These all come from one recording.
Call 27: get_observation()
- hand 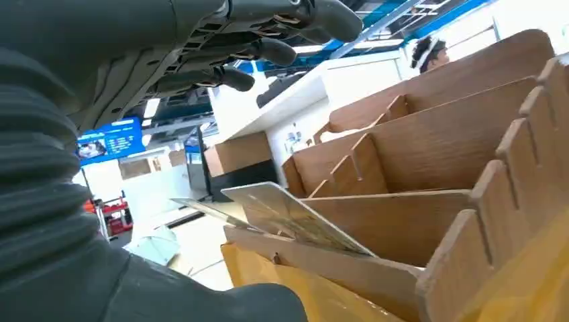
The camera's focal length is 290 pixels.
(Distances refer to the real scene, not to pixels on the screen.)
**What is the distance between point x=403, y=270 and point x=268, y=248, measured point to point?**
98 millimeters

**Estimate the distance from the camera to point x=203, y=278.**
Depth: 328 millimeters.

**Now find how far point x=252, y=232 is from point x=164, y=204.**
Roughly 1421 millimeters in a straight line.

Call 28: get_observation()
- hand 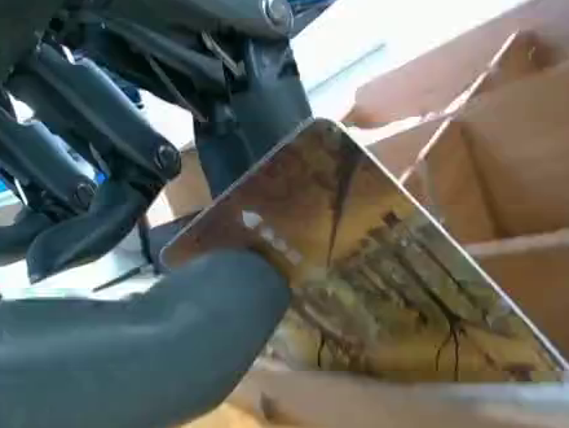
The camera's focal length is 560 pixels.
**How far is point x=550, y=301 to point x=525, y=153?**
84 millimeters or so.

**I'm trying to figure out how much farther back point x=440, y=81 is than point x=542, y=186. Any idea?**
About 81 millimeters.

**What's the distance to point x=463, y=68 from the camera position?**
252 millimeters.

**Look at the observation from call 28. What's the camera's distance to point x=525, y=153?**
Maybe 184 millimeters.

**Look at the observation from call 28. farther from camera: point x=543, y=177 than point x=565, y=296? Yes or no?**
Yes

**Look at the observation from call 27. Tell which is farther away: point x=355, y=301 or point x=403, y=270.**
Point x=355, y=301, by depth.

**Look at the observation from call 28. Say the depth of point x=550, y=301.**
Somewhere near 113 millimeters.

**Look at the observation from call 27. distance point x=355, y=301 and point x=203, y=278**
Looks like 263 millimeters.

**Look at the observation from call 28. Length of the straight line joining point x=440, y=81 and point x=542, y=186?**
Approximately 97 millimeters.

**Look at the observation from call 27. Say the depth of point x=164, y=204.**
Roughly 1461 millimeters from the viewpoint.

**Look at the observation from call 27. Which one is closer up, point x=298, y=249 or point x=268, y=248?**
Point x=298, y=249 sits closer.

